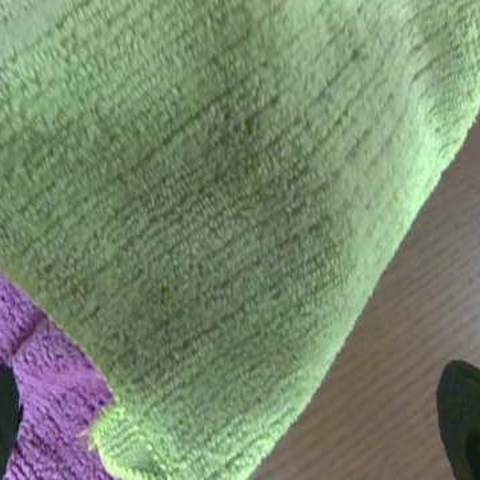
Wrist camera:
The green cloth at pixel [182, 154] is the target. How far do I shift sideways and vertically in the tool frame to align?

0.9 centimetres left, 4.7 centimetres up

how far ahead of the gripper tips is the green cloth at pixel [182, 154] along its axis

3.0 centimetres

